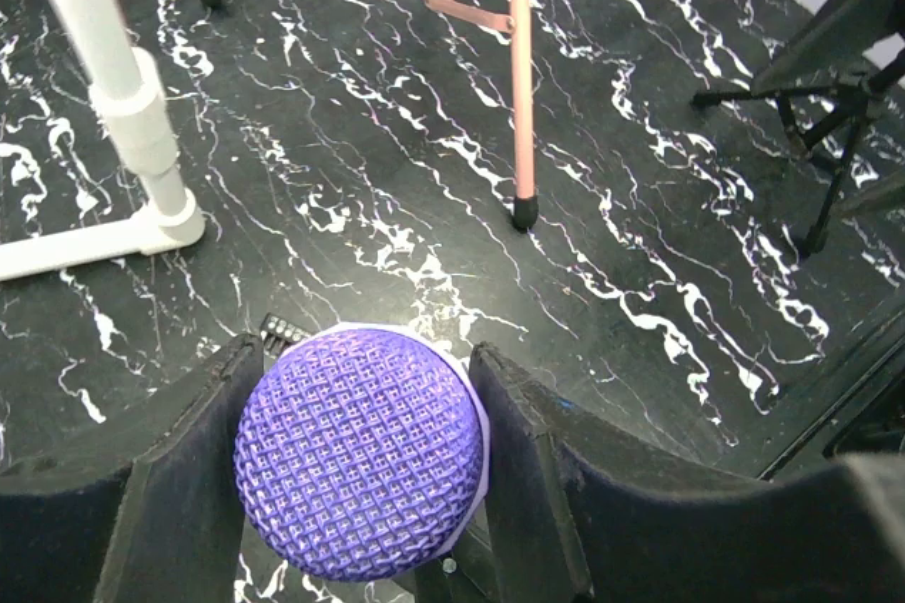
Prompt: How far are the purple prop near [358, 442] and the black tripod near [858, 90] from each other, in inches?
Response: 21.4 in

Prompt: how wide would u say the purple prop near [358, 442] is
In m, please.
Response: 0.044 m

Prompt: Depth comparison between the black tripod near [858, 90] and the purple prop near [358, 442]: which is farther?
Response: the black tripod

